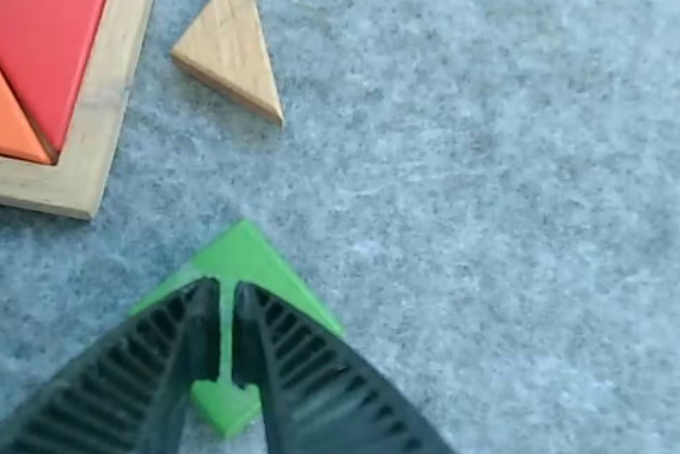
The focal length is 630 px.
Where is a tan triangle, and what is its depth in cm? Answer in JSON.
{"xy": [222, 51], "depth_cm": 16.1}
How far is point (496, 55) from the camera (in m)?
0.17
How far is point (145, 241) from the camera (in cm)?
15.4
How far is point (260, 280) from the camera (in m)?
0.14
